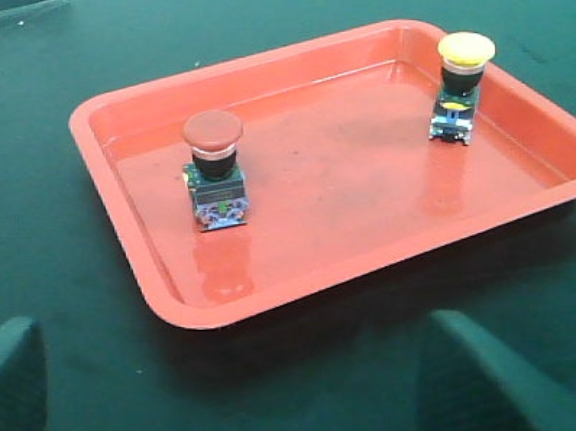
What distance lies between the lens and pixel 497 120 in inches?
22.43

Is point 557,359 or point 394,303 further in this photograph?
point 394,303

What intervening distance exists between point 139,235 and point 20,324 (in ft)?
1.10

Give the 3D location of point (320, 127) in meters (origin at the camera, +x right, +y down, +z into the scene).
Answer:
(0.026, -0.071, 0.575)

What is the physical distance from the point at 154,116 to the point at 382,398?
0.996 feet

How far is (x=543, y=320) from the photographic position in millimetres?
430

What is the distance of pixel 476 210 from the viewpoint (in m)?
0.50

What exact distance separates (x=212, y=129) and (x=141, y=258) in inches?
3.61

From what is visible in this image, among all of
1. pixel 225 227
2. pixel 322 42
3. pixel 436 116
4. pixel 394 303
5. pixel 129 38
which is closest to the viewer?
pixel 394 303

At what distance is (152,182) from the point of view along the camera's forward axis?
0.53m

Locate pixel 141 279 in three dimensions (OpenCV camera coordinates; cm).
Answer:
(-8.5, 3.8, 41.0)

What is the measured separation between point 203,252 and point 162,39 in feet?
1.04

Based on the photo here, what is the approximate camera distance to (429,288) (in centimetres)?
44.7

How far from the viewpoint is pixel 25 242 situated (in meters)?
0.48

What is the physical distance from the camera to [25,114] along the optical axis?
23.74 inches

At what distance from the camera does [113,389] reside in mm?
391

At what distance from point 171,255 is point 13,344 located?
0.37 meters

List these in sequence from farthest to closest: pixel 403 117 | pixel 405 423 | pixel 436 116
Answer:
pixel 403 117 → pixel 436 116 → pixel 405 423

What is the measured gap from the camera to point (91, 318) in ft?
1.41

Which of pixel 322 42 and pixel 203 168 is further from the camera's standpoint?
pixel 322 42

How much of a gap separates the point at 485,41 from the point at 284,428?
0.31 meters

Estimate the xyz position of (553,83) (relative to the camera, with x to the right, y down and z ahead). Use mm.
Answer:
(225, -113, 623)

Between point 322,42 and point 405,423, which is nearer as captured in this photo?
point 405,423
